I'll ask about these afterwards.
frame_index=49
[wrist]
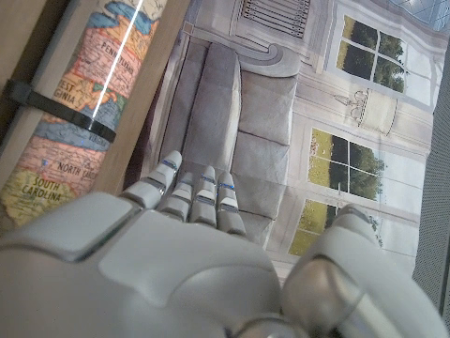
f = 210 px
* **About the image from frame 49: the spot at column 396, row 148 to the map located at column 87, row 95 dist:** 82.6 centimeters
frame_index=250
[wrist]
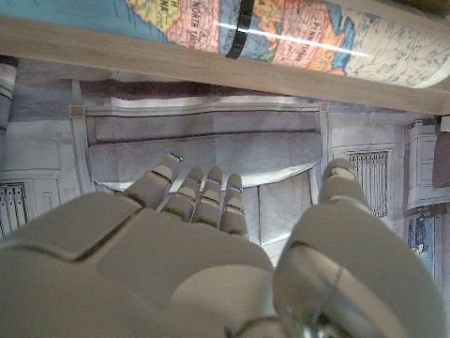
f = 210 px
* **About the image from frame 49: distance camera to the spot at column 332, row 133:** 61.6 centimeters
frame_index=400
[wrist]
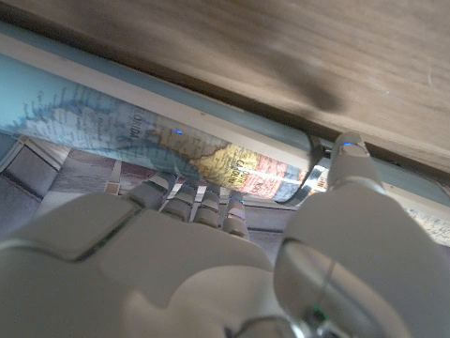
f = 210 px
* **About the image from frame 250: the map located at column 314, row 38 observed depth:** 16.3 centimeters
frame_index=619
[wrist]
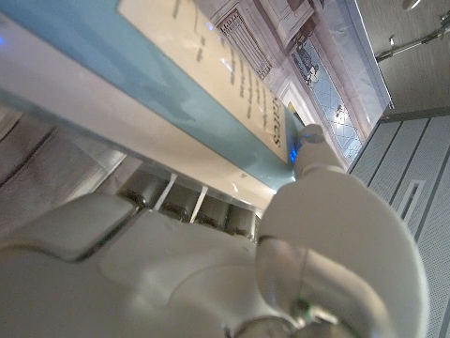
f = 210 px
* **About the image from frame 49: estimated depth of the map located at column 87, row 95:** 16.6 centimeters
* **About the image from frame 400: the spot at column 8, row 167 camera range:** 43.5 centimeters
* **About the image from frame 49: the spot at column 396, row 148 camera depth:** 65.0 centimeters
